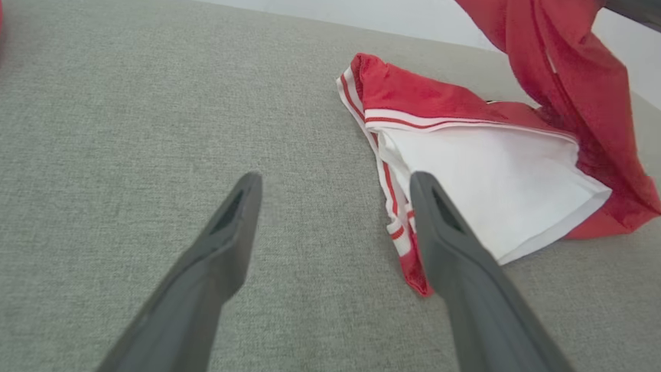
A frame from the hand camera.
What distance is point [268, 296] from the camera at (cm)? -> 17.0 cm
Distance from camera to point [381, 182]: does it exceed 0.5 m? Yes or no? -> no
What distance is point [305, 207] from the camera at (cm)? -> 20.3 cm
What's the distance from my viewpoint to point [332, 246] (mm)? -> 193 mm
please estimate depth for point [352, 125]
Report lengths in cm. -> 26.0 cm
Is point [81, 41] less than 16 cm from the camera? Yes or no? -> no
